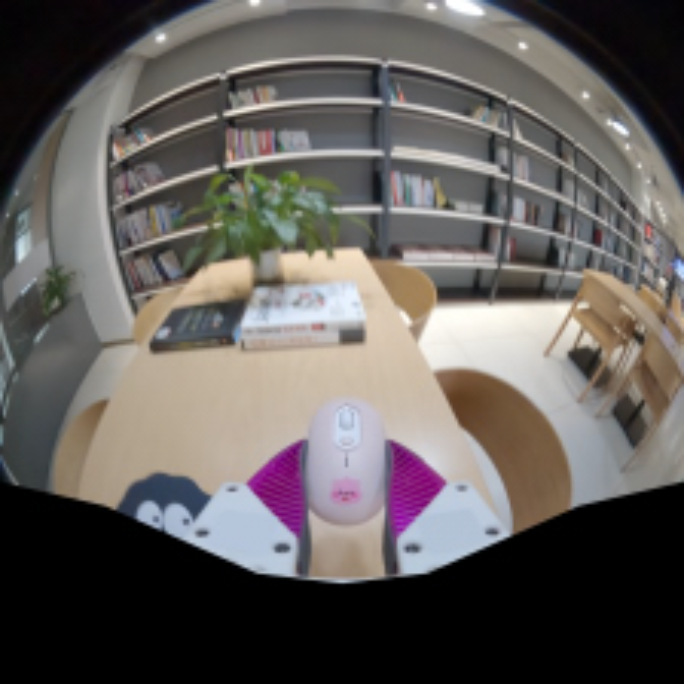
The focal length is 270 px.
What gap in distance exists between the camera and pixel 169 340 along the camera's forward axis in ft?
1.781

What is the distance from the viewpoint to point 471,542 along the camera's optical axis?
60 mm

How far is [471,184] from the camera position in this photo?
185.3 centimetres

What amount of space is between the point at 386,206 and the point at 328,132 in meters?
0.760

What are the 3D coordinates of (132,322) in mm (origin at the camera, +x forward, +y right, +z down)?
(1879, -1929, -175)

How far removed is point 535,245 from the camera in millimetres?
2241

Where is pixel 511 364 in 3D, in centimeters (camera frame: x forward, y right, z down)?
(161.0, 119.2, 16.8)

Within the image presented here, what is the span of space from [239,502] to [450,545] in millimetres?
81

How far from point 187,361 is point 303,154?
1561 millimetres

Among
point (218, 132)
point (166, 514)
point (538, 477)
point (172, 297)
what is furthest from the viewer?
point (218, 132)

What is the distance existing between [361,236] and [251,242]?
5.660ft

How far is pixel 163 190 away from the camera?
1.580m

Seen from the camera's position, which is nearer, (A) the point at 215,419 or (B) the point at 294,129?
(A) the point at 215,419

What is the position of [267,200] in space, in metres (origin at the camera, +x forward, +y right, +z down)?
(0.621, -0.201, -0.376)

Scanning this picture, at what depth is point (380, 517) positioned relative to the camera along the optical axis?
0.906ft

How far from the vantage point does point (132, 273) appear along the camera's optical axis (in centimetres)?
176.7

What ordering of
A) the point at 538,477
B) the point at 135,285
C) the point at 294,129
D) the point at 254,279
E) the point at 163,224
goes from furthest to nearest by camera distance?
the point at 135,285 > the point at 163,224 > the point at 294,129 > the point at 254,279 > the point at 538,477

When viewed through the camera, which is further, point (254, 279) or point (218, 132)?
point (218, 132)

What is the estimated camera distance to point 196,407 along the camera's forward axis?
16.48 inches

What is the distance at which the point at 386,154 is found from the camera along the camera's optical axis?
4.716ft

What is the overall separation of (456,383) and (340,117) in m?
2.032

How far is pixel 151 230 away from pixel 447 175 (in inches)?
98.06
